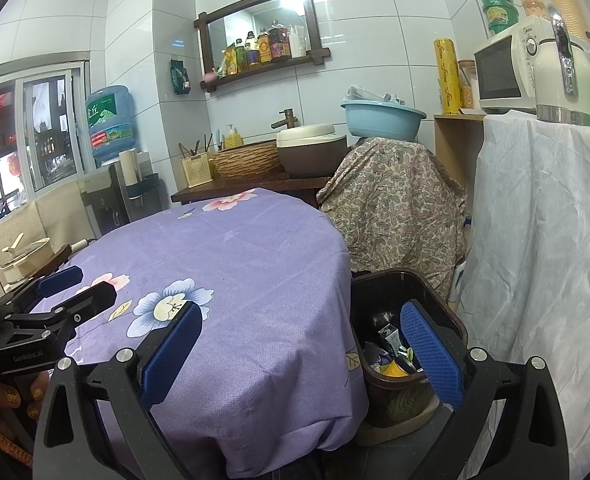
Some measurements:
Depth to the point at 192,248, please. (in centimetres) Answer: 47.3cm.
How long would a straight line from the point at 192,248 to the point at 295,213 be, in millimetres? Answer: 226mm.
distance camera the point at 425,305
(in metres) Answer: 0.500m.
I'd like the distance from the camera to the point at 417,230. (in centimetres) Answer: 83.2cm.
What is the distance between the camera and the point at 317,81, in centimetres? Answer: 110.5cm.
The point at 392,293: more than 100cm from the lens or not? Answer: No.
